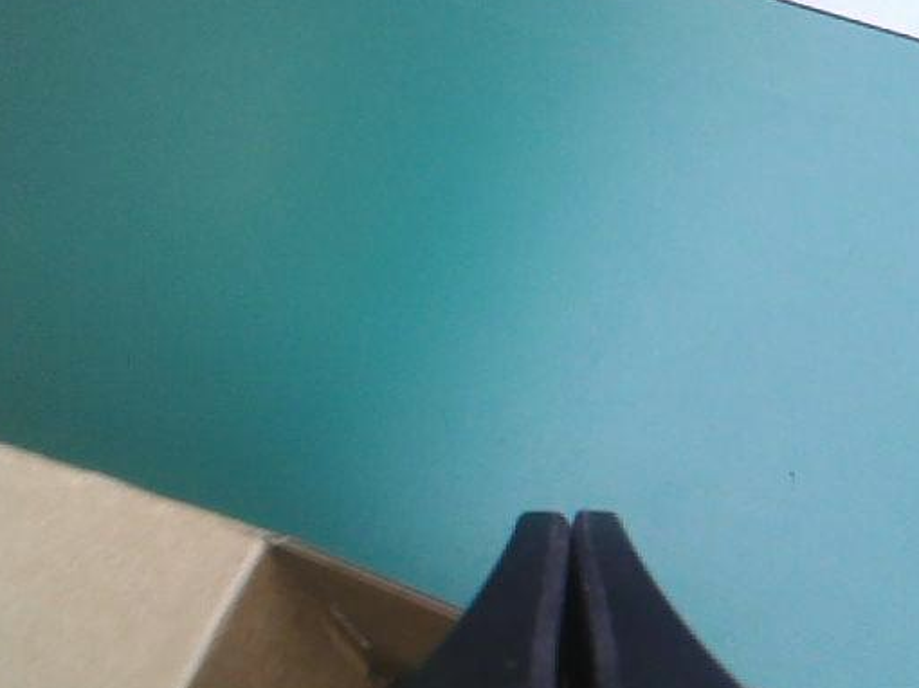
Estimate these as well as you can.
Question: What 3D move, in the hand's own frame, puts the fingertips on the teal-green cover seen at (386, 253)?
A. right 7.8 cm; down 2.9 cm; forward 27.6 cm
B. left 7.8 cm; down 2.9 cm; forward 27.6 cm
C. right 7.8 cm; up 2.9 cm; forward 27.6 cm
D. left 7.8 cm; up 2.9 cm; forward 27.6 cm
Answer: B

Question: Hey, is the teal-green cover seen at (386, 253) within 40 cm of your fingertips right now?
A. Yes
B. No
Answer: A

